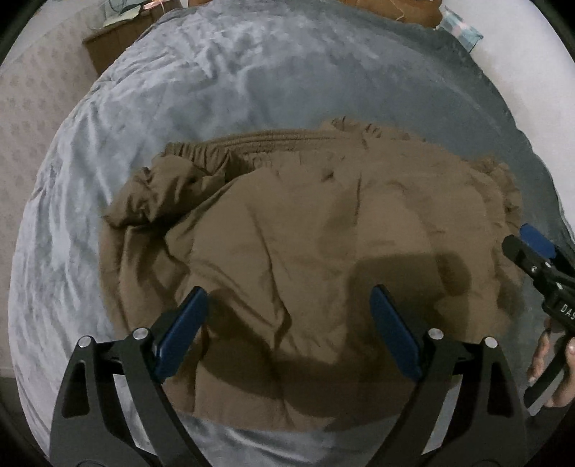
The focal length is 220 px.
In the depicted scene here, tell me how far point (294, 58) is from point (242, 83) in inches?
7.44

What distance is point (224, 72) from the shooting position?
0.387 metres

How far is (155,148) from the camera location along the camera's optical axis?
0.279 m

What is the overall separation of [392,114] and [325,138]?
0.282 meters

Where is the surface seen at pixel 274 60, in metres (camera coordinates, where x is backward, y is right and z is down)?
(-0.422, -0.030, -0.407)

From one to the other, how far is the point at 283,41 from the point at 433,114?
1.533 feet

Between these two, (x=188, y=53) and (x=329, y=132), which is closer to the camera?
(x=329, y=132)

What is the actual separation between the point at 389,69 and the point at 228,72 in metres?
0.469

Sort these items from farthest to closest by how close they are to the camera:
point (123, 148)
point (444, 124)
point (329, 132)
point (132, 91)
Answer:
point (444, 124) → point (132, 91) → point (123, 148) → point (329, 132)

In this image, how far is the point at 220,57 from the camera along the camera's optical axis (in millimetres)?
416

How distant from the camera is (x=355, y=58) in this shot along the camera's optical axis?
48.0cm

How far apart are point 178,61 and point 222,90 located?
0.756 feet

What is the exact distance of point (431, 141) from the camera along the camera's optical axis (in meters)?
0.368

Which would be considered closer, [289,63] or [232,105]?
[232,105]

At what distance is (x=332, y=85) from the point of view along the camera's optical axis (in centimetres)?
39.4

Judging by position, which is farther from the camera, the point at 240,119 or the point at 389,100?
the point at 389,100

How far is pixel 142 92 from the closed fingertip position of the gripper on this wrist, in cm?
48.8

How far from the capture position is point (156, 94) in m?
0.329

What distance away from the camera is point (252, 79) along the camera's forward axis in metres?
0.378

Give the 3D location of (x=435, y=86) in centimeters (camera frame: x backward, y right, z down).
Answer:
(-49.4, 49.1, -47.5)

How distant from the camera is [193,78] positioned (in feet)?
1.194

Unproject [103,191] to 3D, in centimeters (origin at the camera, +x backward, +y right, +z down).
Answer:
(-24.3, -26.9, -5.8)

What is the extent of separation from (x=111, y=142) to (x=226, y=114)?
213mm

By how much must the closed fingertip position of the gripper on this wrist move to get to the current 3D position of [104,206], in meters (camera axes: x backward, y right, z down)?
(-0.105, -0.257, -0.068)

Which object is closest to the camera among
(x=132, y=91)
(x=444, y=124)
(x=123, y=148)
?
(x=123, y=148)

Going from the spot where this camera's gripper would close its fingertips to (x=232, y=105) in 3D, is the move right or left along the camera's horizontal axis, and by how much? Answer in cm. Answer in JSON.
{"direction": "left", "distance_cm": 9.5}
